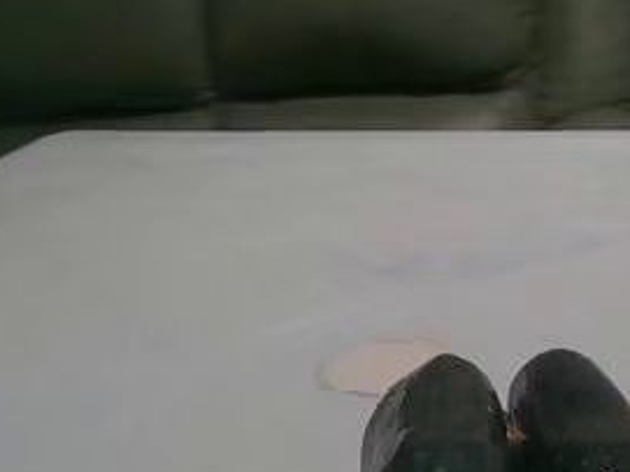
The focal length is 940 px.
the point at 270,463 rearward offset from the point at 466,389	20.2 cm
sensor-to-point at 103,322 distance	41.9 cm
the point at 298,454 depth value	29.2 cm
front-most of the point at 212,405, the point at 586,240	the point at 212,405
